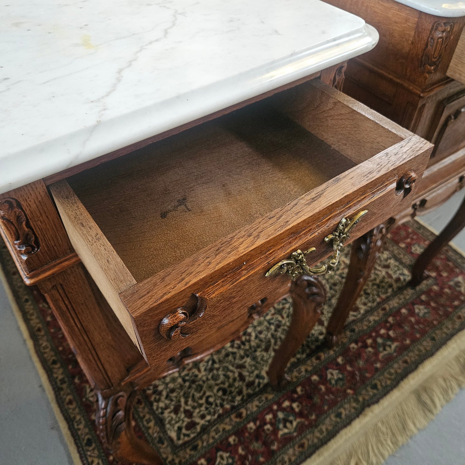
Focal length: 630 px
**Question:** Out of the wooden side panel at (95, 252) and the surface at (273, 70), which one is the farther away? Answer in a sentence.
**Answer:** I think the surface at (273, 70).

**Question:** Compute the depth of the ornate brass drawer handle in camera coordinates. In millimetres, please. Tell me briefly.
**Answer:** Roughly 558 millimetres from the viewpoint.

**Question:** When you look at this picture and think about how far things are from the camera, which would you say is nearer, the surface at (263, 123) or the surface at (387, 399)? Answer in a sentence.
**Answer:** The closer one is the surface at (263, 123).

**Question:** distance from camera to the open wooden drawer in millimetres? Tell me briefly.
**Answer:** Roughly 633 millimetres from the viewpoint.

